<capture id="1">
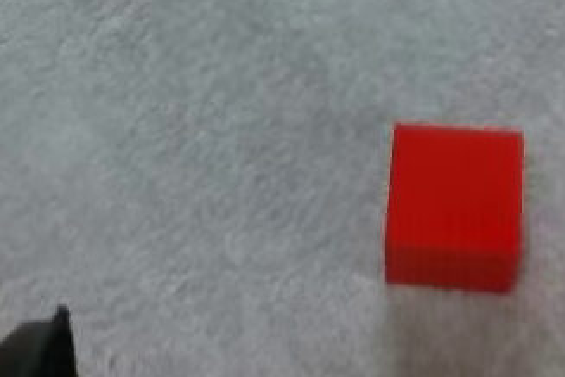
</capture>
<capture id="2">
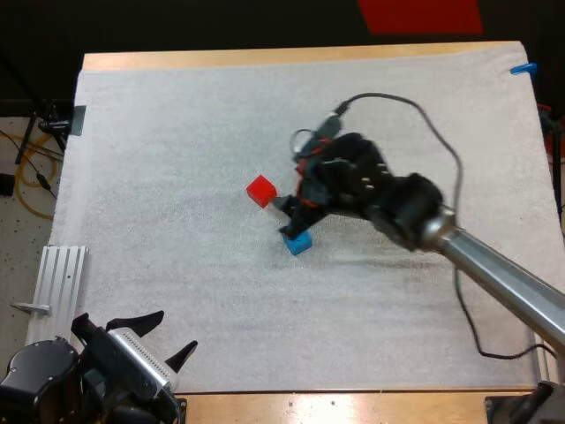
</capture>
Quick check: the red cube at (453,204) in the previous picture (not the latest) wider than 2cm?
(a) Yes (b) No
a
